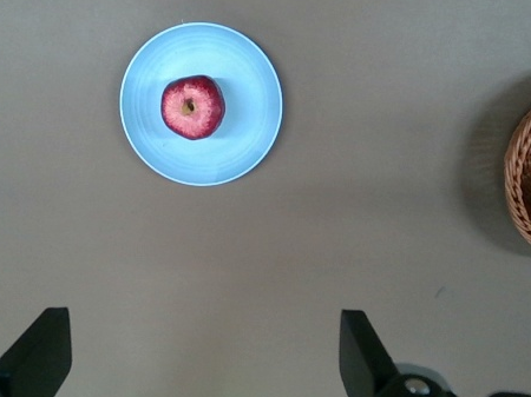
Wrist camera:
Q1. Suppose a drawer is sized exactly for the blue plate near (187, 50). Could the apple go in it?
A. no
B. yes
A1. B

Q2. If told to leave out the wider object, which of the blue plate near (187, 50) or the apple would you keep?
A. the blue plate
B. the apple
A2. B

